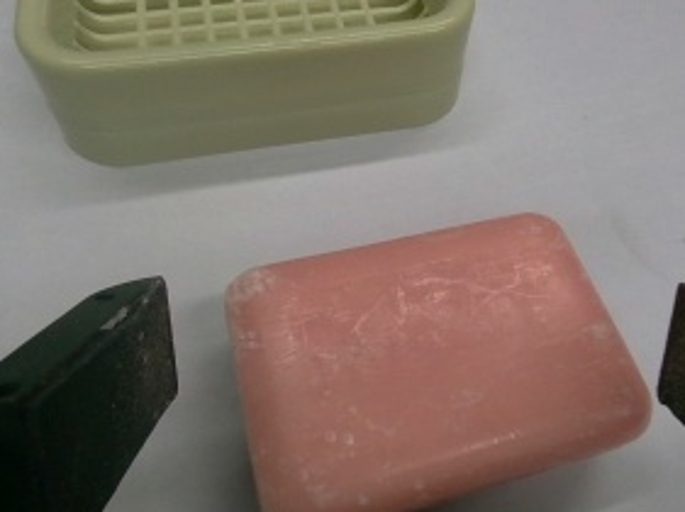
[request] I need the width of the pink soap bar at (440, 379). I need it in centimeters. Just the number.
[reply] 4.9
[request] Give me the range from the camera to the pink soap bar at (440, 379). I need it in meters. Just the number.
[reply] 0.095
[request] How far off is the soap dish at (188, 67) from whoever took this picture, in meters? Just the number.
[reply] 0.131
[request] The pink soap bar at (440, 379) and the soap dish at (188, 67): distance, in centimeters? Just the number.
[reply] 9.7
